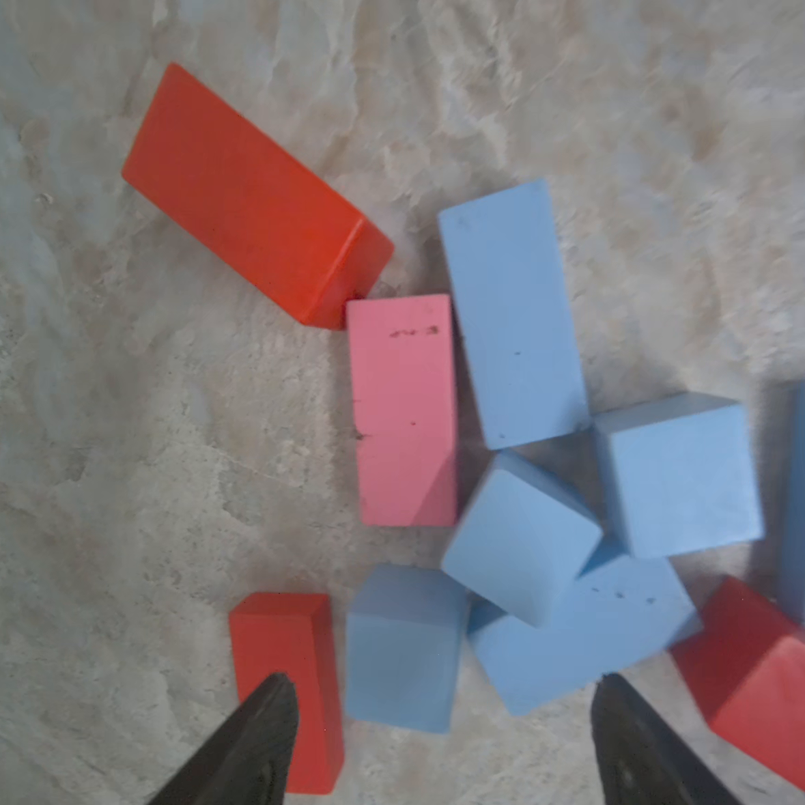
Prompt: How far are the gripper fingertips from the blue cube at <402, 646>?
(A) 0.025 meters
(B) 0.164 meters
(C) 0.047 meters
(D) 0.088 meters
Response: A

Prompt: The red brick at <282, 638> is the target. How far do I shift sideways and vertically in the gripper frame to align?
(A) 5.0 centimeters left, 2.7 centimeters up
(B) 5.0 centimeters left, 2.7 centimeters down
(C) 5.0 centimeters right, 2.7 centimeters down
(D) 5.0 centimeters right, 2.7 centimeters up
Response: B

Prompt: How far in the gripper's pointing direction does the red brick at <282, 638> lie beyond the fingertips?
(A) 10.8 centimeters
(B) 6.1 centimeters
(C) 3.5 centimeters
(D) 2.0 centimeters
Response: C

